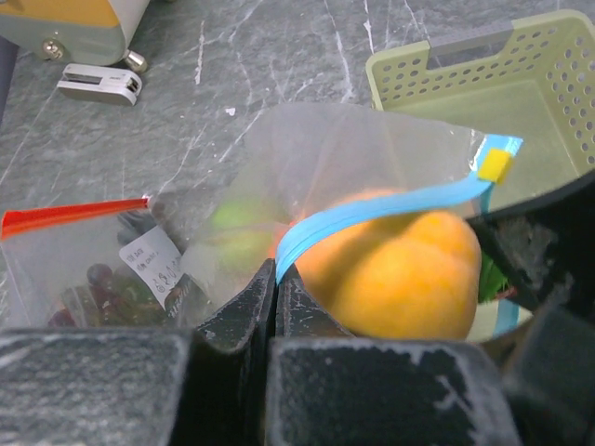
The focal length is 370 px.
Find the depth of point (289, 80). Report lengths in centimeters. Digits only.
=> 45.2
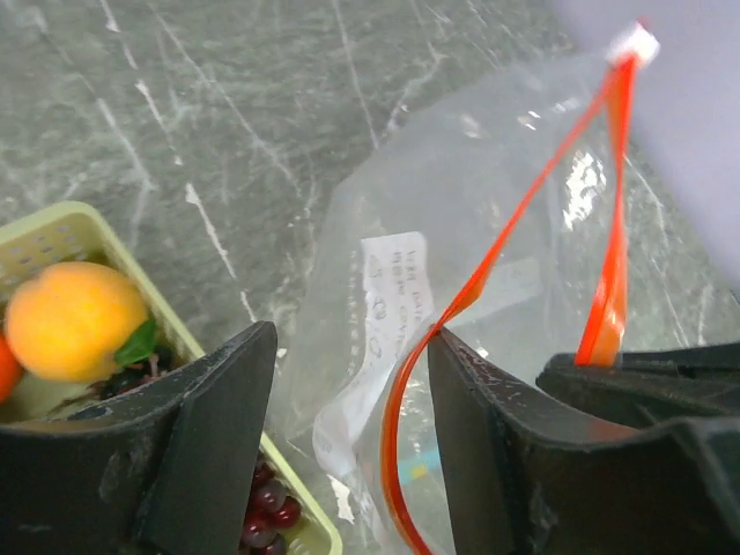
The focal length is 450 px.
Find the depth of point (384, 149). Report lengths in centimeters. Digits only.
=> 49.4
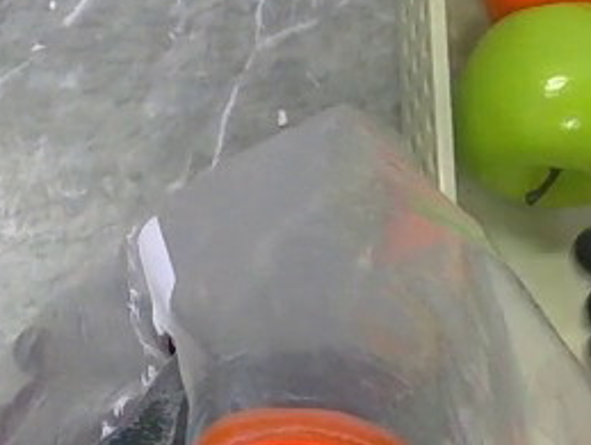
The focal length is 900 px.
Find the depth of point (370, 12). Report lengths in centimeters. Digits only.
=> 40.4
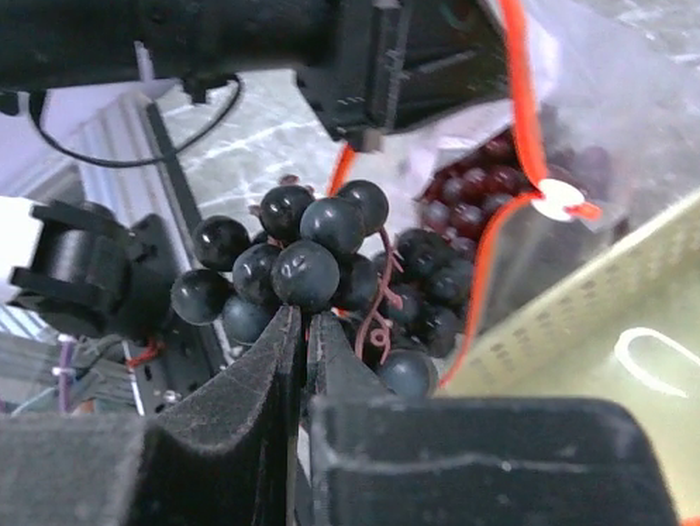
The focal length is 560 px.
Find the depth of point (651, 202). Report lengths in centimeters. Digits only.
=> 37.6
